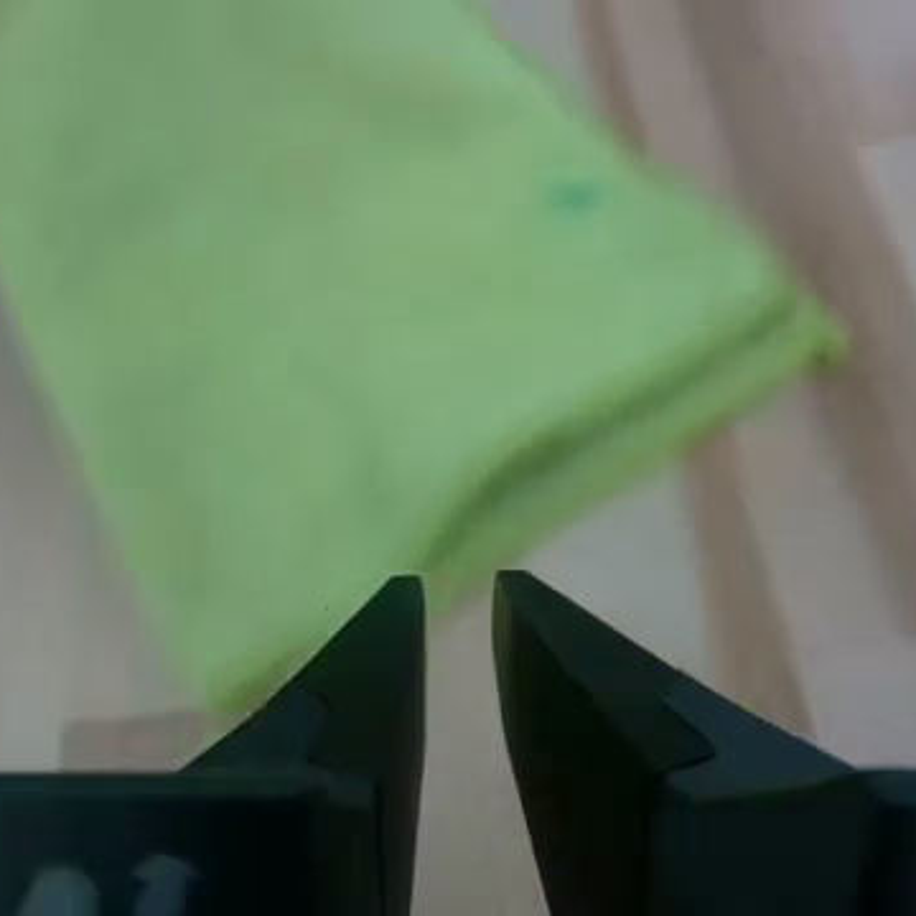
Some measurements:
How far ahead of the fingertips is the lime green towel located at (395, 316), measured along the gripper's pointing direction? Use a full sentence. The forward offset of the lime green towel located at (395, 316) from the gripper's fingertips along the approach axis is 3.2 in.
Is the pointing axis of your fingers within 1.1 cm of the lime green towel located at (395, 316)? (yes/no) no
